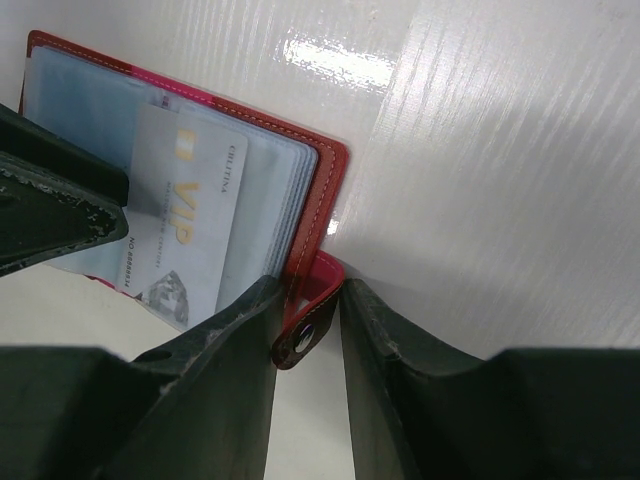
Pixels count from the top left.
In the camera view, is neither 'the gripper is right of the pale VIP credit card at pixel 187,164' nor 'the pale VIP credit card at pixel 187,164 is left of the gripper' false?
yes
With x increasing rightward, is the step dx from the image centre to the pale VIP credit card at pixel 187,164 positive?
no
